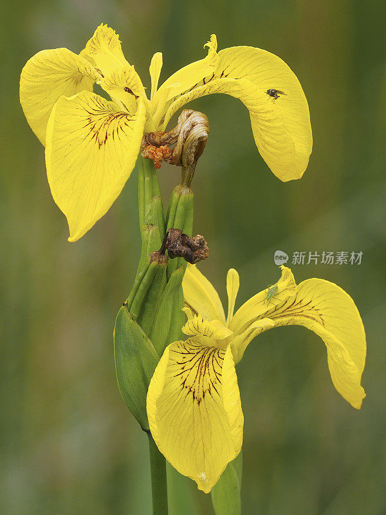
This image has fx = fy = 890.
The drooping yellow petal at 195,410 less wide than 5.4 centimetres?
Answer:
yes
